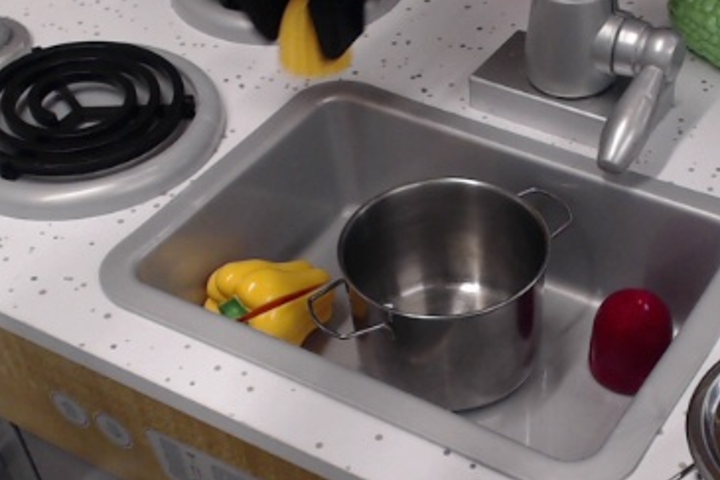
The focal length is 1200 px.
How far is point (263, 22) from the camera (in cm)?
57.2
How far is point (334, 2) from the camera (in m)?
0.534
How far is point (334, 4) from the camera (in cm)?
53.4
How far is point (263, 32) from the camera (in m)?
0.575
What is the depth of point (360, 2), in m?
0.560
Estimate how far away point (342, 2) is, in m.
0.537
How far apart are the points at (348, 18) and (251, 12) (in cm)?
4.7
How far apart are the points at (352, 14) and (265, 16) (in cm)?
4.3
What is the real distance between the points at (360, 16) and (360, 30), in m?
0.008
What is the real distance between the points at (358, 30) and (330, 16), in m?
0.033
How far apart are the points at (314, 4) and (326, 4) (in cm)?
0.7
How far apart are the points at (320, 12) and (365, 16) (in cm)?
3.0
